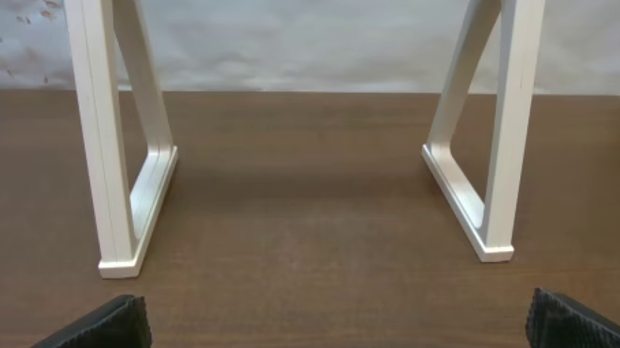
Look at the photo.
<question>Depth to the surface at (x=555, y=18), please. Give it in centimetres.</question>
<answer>59.9 centimetres</answer>
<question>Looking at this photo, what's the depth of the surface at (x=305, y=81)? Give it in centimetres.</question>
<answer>62.4 centimetres</answer>
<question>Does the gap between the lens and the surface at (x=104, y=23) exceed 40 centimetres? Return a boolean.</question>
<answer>False</answer>
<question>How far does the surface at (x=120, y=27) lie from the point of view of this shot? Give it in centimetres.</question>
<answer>34.2 centimetres</answer>
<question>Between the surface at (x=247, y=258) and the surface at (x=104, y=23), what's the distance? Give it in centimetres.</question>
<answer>19.0 centimetres</answer>
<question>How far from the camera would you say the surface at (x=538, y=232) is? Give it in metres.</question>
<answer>0.382 metres</answer>
